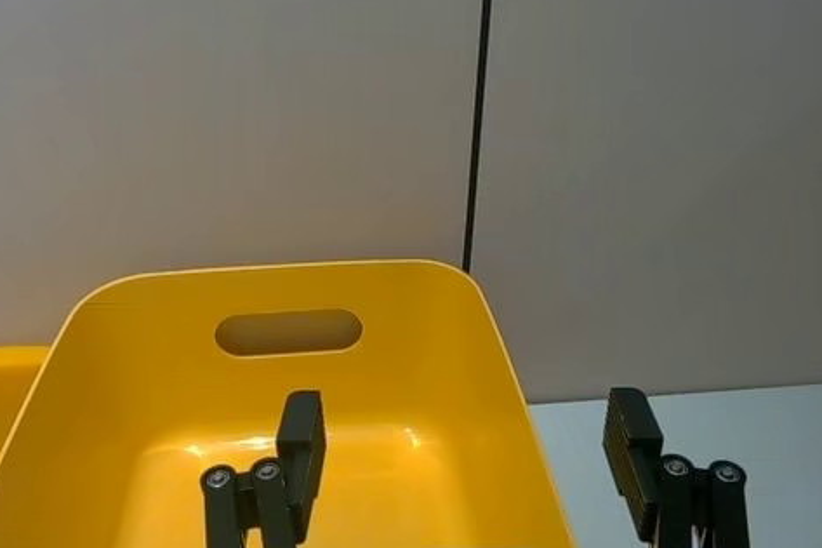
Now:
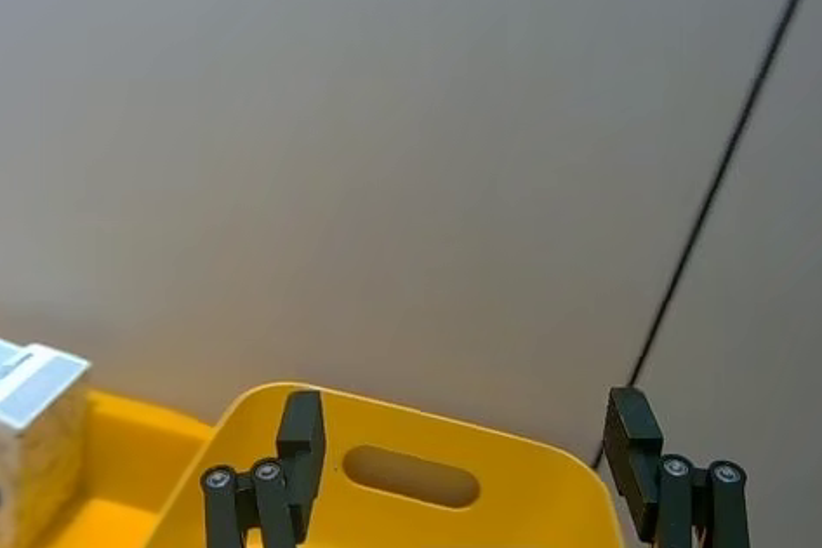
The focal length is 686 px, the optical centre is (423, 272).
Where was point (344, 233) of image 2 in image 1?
[120, 98]
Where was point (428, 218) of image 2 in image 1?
[204, 54]
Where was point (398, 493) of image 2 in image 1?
[288, 352]
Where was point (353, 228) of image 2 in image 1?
[127, 90]
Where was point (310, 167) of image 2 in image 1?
[48, 32]
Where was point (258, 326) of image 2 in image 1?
[72, 229]
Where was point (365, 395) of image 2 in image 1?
[216, 266]
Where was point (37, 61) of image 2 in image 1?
out of view
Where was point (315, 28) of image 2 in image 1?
out of view
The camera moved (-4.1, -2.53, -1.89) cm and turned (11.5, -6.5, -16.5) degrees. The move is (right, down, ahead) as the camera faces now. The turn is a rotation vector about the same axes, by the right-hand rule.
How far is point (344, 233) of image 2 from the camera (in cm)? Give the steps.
In image 1: (120, 98)
Lens distortion: small
Corrected for the turn = (120, 98) rotated by (-11.5, 6.5, 16.5) degrees = (255, 180)
Shift in x = 255 − 344 = -89 px
Pixels from centre = 255 − 423 = -168 px
Depth = (focal length × move right − pixels from centre × move ahead) / shift = (686 × (-4.1) − (-168) × (-1.89)) / (-89) = (-2812.6 − 317.52) / (-89) = -3130.12 / (-89) = 35.2 cm
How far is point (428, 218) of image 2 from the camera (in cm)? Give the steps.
In image 1: (204, 54)
Lens distortion: small
Corrected for the turn = (204, 54) rotated by (-11.5, 6.5, 16.5) degrees = (341, 162)
Shift in x = 341 − 428 = -87 px
Pixels from centre = 341 − 423 = -82 px
Depth = (focal length × move right − pixels from centre × move ahead) / shift = (686 × (-4.1) − (-82) × (-1.89)) / (-87) = (-2812.6 − 154.98) / (-87) = -2967.58 / (-87) = 34.1 cm
